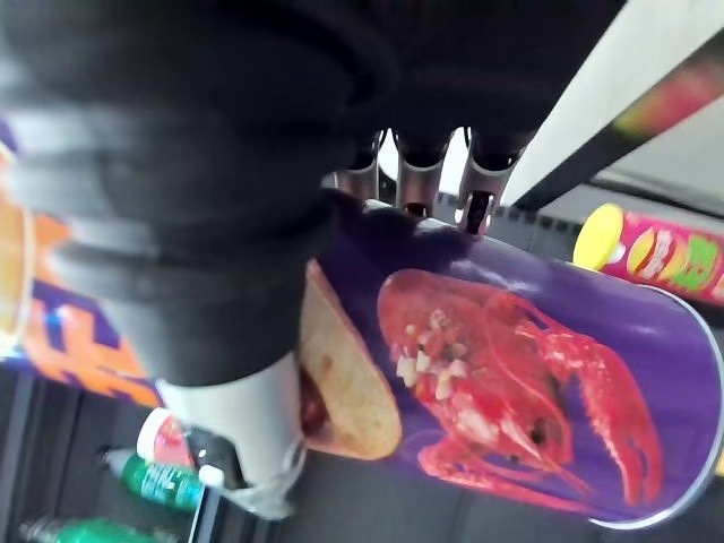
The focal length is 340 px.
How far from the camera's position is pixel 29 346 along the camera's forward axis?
0.085 metres

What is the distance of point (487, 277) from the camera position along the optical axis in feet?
0.315

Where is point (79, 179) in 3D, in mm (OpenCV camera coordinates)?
(-35, -14, 44)

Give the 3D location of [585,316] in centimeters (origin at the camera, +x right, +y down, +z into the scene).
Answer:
(6.6, 0.9, 9.7)

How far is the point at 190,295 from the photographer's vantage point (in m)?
0.052

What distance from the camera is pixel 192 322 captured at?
5.6cm

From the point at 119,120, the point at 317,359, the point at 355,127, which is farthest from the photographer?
the point at 317,359

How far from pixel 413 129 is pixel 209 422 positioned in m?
0.075

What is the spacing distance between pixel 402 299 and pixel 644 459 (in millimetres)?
81

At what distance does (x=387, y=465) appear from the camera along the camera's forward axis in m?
0.096

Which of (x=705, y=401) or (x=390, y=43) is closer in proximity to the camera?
(x=390, y=43)

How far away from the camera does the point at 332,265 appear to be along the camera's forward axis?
0.299ft

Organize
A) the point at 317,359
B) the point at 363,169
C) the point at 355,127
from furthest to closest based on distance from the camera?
the point at 363,169 > the point at 317,359 > the point at 355,127

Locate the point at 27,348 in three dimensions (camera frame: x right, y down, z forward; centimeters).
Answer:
(-8.2, 1.6, 8.5)

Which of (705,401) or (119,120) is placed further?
(705,401)

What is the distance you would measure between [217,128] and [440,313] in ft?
0.227

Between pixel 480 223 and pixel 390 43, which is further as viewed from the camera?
pixel 480 223

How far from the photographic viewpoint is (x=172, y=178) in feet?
0.140

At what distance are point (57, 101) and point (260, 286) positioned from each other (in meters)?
0.033

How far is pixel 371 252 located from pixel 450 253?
0.023 metres

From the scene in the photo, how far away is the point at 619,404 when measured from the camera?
0.093 m

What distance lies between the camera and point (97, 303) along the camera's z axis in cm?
8.2

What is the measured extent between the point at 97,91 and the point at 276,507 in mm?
88
